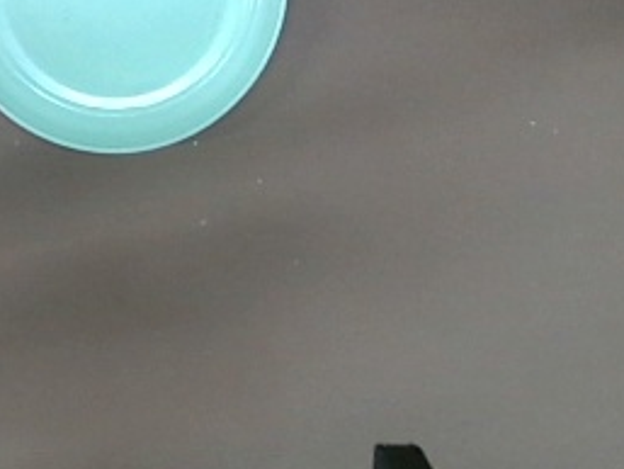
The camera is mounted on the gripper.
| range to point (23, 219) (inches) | 22.3 |
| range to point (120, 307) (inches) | 23.6 |
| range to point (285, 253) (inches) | 24.1 |
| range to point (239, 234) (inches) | 23.6 |
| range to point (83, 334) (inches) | 23.6 |
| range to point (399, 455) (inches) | 6.1 |
